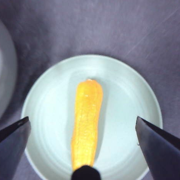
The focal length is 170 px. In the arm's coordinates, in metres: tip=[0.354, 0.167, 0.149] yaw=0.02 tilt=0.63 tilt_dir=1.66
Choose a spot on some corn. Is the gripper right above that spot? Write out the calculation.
Corn: at (87, 122)
Where the gripper would land: (86, 125)
Gap right in the image ≈ 0.001 m
Gap up in the image ≈ 0.004 m
Image right, in the arm's axes = (cos(yaw), sin(yaw)) = (cos(0.02), sin(0.02)) = (1.000, 0.020)
Image up, in the arm's axes = (-sin(yaw), cos(yaw)) = (-0.020, 1.000)
Move = gap right × image right + gap up × image up = 0.001 × (1.000, 0.020) + 0.004 × (-0.020, 1.000) = (0.001, 0.004) m
Goal = tip + move = (0.354, 0.167) + (0.001, 0.004) = (0.355, 0.171) m
Distance to move = √(0.001² + 0.004²) = 0.004 m
Lined up (within 0.02 m)? 0.004 < 0.02, so yes
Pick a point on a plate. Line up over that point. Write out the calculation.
Plate: at (129, 96)
Where the gripper would land: (86, 125)
Gap right in the image ≈ 0.066 m
Gap up in the image ≈ 0.046 m
Image right, in the arm's axes = (cos(yaw), sin(yaw)) = (cos(0.02), sin(0.02)) = (1.000, 0.020)
Image up, in the arm's axes = (-sin(yaw), cos(yaw)) = (-0.020, 1.000)
Move = gap right × image right + gap up × image up = 0.066 × (1.000, 0.020) + 0.046 × (-0.020, 1.000) = (0.065, 0.047) m
Goal = tip + move = (0.354, 0.167) + (0.065, 0.047) = (0.419, 0.214) m
Distance to move = √(0.065² + 0.047²) = 0.080 m
Lined up already (within 0.02 m)? 0.080 ≥ 0.02, so no
